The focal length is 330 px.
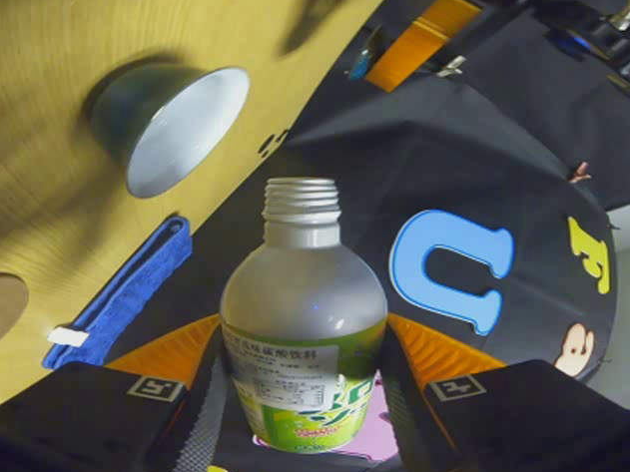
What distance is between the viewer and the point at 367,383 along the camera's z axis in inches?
4.67

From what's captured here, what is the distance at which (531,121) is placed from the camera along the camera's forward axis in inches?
21.04

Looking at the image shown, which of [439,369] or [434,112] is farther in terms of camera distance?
[434,112]

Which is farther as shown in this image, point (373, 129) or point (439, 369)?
point (373, 129)

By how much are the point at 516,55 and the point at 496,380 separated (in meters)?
0.761

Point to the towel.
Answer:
(124, 292)

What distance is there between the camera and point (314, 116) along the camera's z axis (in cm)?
59.7

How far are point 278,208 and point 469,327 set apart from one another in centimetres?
63.1

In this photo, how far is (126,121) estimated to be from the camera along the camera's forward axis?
101 mm

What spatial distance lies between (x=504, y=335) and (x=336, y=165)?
568mm

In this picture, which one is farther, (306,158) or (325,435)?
(306,158)

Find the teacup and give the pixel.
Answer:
(174, 124)

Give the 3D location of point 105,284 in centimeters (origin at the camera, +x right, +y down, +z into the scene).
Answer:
(-22.4, 6.8, 28.4)

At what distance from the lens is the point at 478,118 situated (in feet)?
1.882

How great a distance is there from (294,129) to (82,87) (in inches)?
21.20

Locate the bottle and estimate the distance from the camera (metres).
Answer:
[303,309], 0.099 metres

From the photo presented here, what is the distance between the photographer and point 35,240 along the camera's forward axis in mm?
131

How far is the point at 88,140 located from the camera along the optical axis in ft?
0.410

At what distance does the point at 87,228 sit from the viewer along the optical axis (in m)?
0.185

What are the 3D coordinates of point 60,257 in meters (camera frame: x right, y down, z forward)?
(-0.178, 0.025, 0.170)
